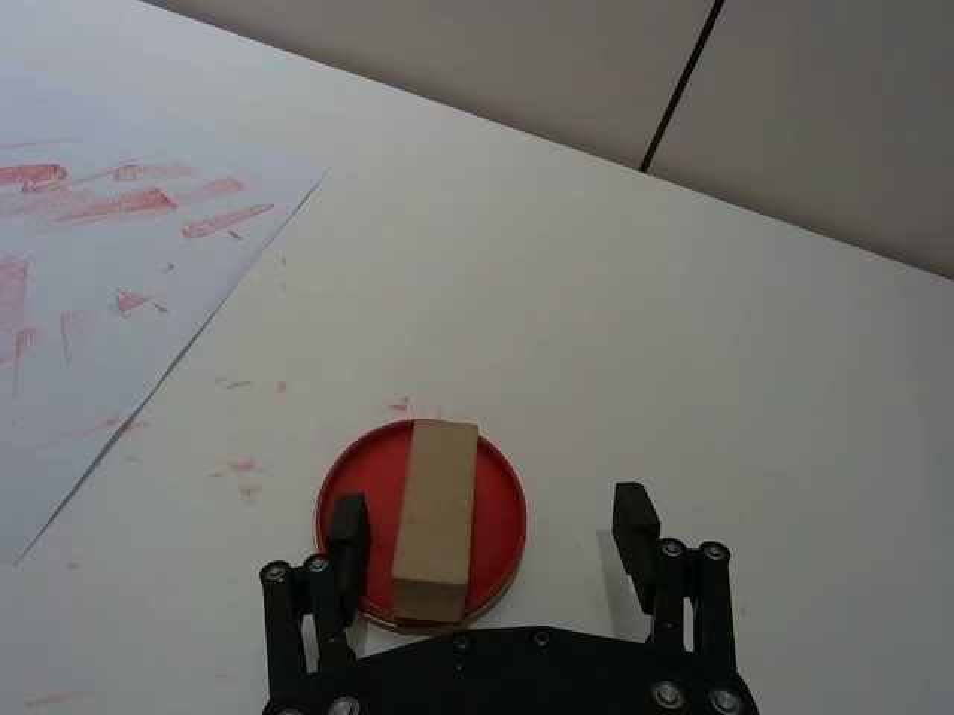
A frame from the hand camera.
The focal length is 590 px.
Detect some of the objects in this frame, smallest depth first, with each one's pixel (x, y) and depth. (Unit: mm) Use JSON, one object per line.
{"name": "wooden block", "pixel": [431, 554], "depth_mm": 153}
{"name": "red round ink pad", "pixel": [374, 465], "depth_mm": 201}
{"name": "white paper sheet", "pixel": [124, 230], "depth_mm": 251}

